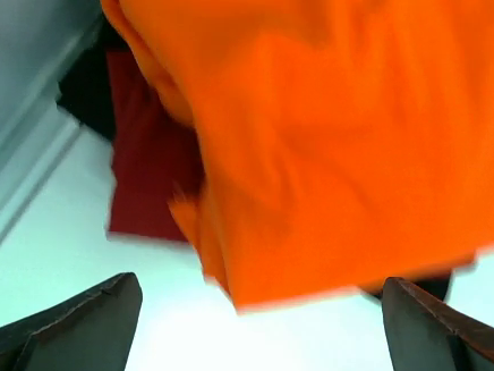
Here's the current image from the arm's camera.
how much to nudge the hand left or right for the orange cloth at pixel x=369, y=103
Measure in mm. right: 50 mm
would 57 mm of forward travel leave the gripper short of the orange cloth at pixel x=369, y=103
Return a boolean. true
